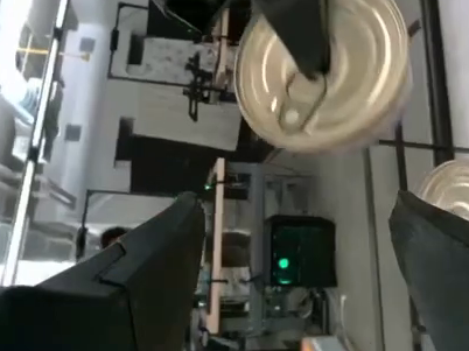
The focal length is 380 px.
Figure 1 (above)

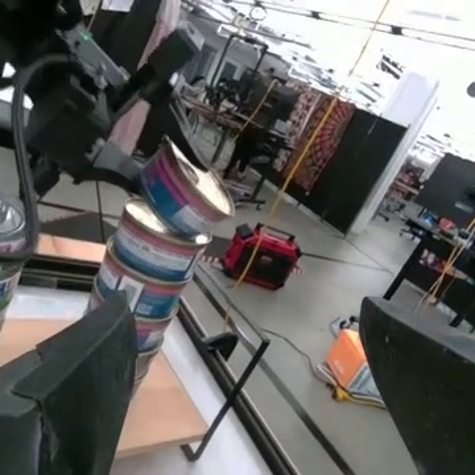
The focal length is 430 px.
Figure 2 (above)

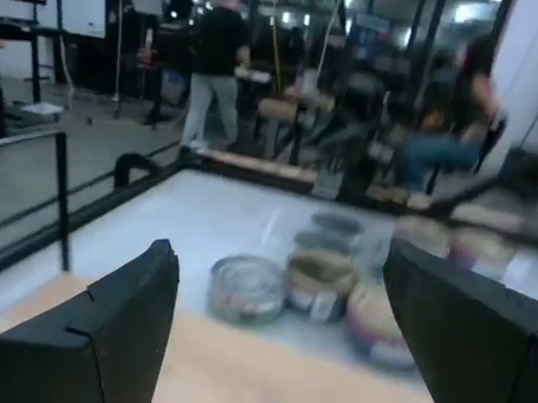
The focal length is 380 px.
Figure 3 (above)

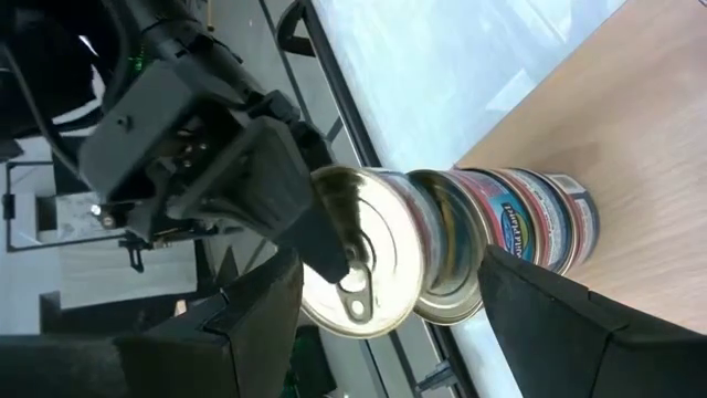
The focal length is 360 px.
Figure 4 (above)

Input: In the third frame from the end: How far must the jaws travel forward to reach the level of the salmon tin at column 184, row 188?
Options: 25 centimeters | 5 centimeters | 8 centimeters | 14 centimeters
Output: 25 centimeters
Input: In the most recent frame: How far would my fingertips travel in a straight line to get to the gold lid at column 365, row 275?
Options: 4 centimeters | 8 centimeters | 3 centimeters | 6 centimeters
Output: 6 centimeters
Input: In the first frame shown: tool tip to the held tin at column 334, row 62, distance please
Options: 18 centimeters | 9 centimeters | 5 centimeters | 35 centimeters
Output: 9 centimeters
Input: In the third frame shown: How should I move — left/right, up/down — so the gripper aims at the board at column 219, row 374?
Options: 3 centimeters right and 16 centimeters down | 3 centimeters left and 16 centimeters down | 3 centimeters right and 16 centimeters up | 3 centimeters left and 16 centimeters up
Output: 3 centimeters left and 16 centimeters down
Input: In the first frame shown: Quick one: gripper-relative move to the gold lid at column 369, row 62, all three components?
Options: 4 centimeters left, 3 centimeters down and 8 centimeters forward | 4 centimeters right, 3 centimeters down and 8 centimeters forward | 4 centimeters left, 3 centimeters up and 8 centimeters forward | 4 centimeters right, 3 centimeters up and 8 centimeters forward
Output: 4 centimeters right, 3 centimeters up and 8 centimeters forward
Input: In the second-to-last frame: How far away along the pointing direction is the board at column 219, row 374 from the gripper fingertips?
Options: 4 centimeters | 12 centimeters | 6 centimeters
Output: 12 centimeters
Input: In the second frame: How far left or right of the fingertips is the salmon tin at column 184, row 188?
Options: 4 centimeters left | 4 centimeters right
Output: 4 centimeters left
